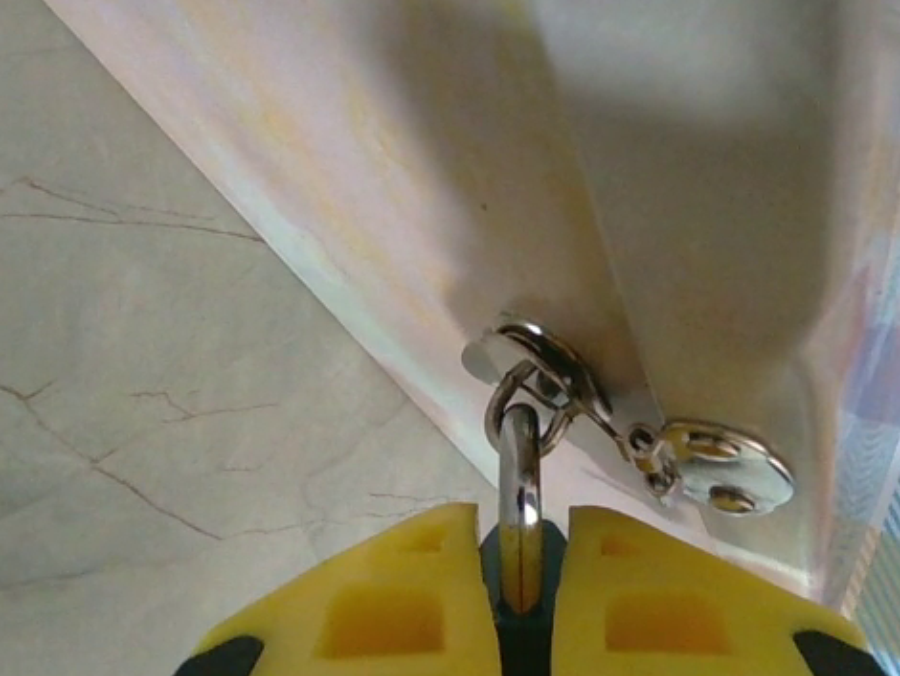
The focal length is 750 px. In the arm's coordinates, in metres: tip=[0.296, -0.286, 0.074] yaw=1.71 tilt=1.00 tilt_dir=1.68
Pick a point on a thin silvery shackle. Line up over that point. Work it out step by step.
Thin silvery shackle: pixel (521, 479)
Spot straight below the gripper: (235, 405)
Error right in the picture ≈ -0.003 m
Error up in the picture ≈ 0.016 m (measured parallel to the ground, though from here the point appears below the landing spot)
Picture right, in the arm's axes = (cos(yaw), sin(yaw)) = (cos(1.71), sin(1.71)) = (-0.139, 0.990)
Picture up, in the arm's axes = (-sin(yaw), cos(yaw)) = (-0.990, -0.139)
Move = error right × picture right + error up × picture up = -0.003 × (-0.139, 0.990) + 0.016 × (-0.990, -0.139) = (-0.015, -0.005) m
Target = tip + move = (0.296, -0.286) + (-0.015, -0.005) = (0.281, -0.291) m
Length of the move = √((-0.015)² + (-0.005)²) = 0.016 m
Lined up before moving (within 0.02 m)? 0.016 < 0.02, so yes
